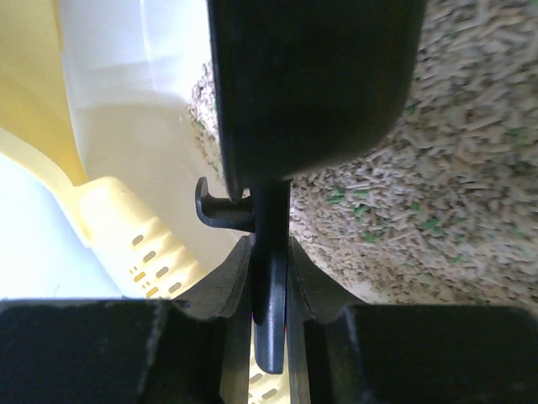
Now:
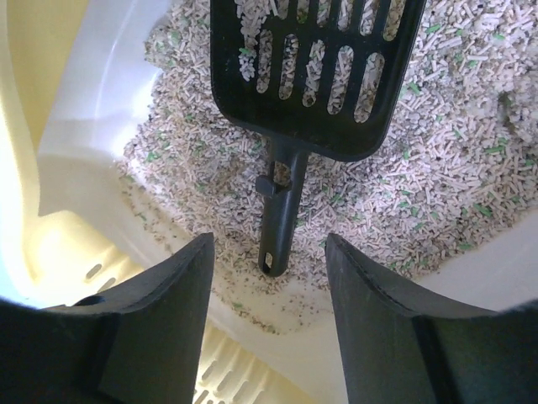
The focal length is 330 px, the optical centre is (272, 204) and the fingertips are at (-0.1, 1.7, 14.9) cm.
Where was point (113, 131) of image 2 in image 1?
[174, 73]
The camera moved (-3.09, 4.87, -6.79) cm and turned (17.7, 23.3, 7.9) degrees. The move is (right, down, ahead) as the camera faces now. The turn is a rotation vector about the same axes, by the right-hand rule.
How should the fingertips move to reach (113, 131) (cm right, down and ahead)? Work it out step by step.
Same point in image 1: (174, 73)
Lens distortion: small
Without the rotation = (174, 73) rotated by (-17.7, -23.3, -7.9) degrees = (-3, 192)
Parallax in x = -3 - 113 = -116 px
Pixels from centre = -3 - 272 = -275 px
Depth = (focal length · move right - pixels from centre · move ahead) / parallax = (330 · (-3.09) - (-275) · (-6.79)) / (-116) = (-1019.7 - 1867.25) / (-116) = -2886.95 / (-116) = 24.9 cm
Right of the camera = (x - centre x) · depth / focal length = (113 - 272) · 24.9 / 330 = -12.0 cm
Down from the camera = (y - centre y) · depth / focal length = (131 - 204) · 24.9 / 330 = -5.5 cm
From the fingertips = (right, down, depth) - fingertips = (-12.0, -5.5, 24.9) - (-0.1, 1.7, 14.9) = (-11.9, -7.2, 10.0) cm
Between the fingers? no
